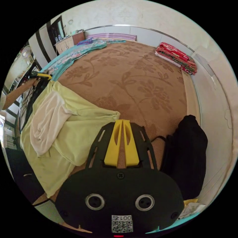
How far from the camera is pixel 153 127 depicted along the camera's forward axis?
11.31 inches

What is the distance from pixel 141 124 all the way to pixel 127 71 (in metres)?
0.38

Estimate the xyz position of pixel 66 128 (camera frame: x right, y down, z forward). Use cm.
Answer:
(-22.1, 2.9, 24.2)

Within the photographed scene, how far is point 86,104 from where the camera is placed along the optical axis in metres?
0.27

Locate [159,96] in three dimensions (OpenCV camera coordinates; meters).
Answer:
(0.219, -0.136, 0.340)

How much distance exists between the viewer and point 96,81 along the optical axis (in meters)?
0.37

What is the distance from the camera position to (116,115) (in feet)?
0.88

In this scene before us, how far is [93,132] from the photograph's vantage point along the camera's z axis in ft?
0.82

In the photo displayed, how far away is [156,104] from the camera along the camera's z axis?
32.5 cm

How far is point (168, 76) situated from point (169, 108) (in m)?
0.34

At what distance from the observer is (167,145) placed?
24.9 centimetres

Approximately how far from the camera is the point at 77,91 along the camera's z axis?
0.35 meters

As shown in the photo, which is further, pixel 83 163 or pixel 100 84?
pixel 100 84

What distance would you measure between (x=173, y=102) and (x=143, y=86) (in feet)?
0.68

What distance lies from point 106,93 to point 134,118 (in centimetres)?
18.7

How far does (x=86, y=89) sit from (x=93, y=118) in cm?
20.7

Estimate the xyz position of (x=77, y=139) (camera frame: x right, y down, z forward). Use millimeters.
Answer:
(-164, 70, 233)

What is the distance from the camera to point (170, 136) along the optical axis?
25.9 cm

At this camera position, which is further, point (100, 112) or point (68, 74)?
point (68, 74)

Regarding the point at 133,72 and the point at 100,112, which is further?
the point at 133,72

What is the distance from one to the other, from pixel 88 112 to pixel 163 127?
335 millimetres
